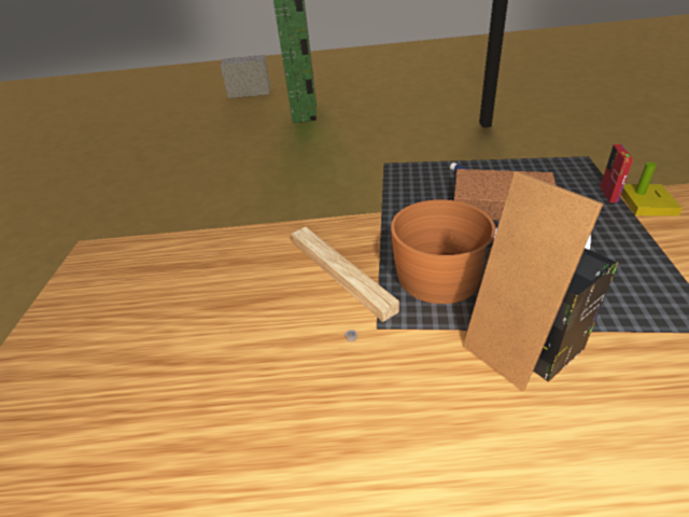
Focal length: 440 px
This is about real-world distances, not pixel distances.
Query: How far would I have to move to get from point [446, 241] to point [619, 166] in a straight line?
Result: 0.304 metres.
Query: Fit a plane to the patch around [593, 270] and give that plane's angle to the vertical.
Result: 90°.
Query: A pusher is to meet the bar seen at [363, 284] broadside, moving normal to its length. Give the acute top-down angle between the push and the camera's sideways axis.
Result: 32°.
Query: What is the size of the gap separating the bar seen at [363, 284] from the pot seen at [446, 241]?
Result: 0.029 metres.
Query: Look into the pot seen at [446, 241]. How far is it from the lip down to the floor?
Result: 0.079 metres.
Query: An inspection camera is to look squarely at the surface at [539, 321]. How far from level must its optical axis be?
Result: 11°.
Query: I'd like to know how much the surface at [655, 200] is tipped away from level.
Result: 1°.
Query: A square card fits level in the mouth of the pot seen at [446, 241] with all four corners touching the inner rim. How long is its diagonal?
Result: 0.120 metres.
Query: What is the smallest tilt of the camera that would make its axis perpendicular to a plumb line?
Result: 38°.
